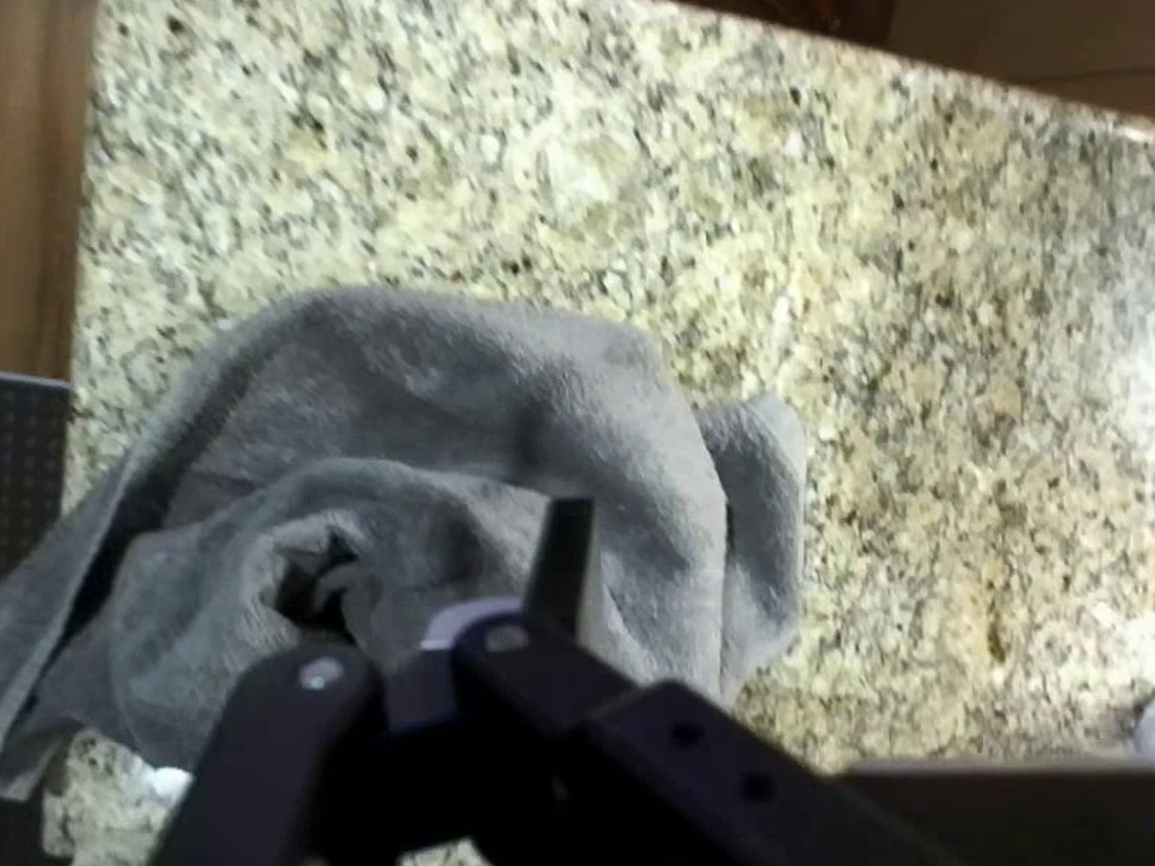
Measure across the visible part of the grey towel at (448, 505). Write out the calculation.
True span ≈ 37.7 cm
Opposite edges: (17, 567), (794, 456)
Span in pixels = √((794 − 17)² + (567 − 456)²) = 785 px
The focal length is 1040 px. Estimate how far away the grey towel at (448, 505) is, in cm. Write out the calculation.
Distance from the camera = focal length × true span / span in pixels = 1040 × 37.7 / 785 = 49.9 cm
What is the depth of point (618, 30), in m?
0.493
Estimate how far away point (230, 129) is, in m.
0.478
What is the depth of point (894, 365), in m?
0.562
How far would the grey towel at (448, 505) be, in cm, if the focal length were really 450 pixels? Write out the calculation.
Distance from the camera = focal length × true span / span in pixels = 450 × 37.7 / 785 = 21.6 cm
